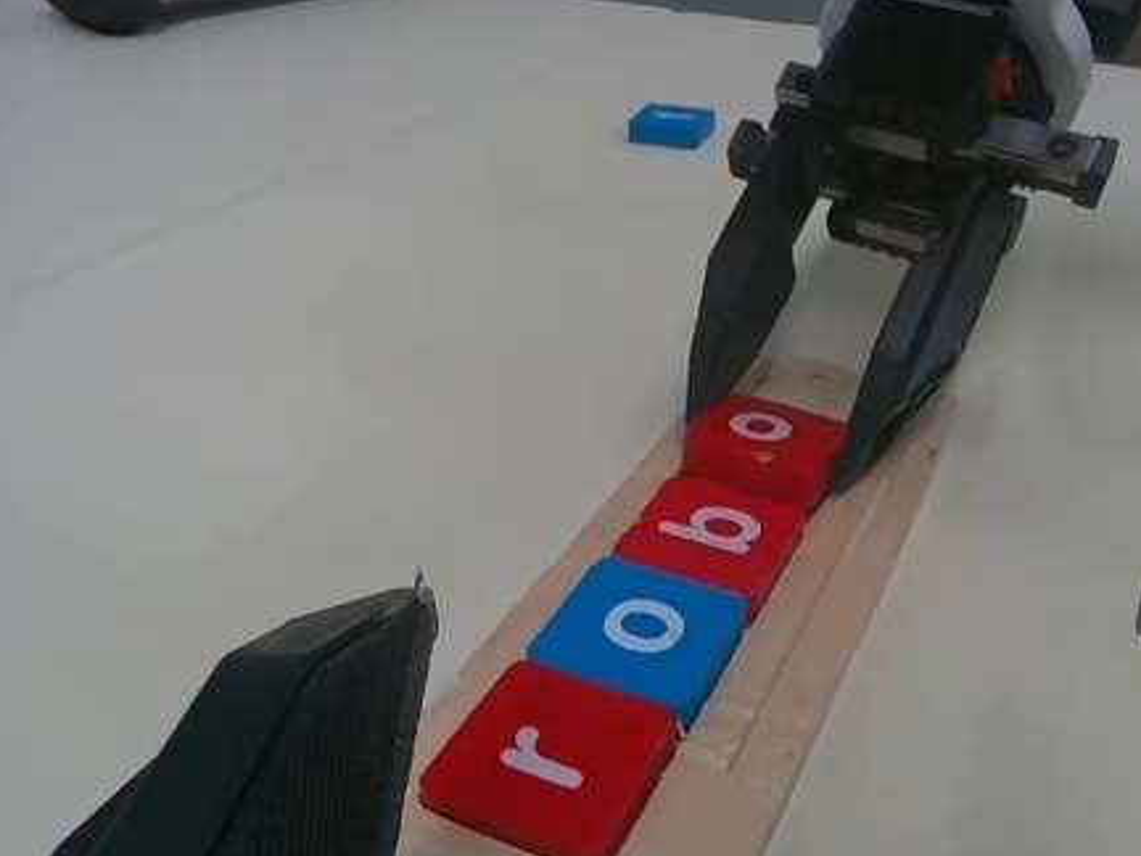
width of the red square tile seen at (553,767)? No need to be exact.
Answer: 32 mm
